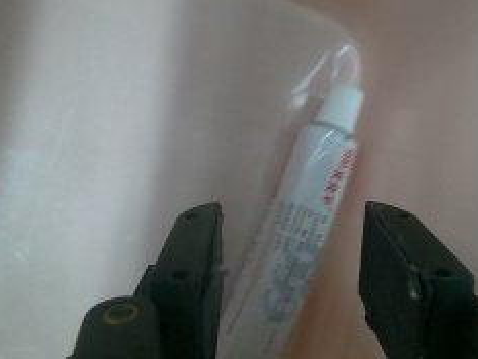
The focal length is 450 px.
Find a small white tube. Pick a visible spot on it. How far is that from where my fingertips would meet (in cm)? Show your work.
Where the fingertips would meet: pixel (290, 237), depth ≈ 11.2 cm
Small white tube: pixel (267, 298), depth ≈ 16.8 cm
Forward = object depth − fingertip depth = 16.8 − 11.2 = 5.6 cm
Right of the fingertips ≈ -0.3 cm
Down from the fingertips ≈ 2.6 cm
Total distance = √(forward² + right² + down²) = √(5.6² + (-0.3)² + 2.6²) = 6.2 cm
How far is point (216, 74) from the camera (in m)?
0.16
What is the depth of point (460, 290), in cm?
7.2
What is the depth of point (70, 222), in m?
0.15
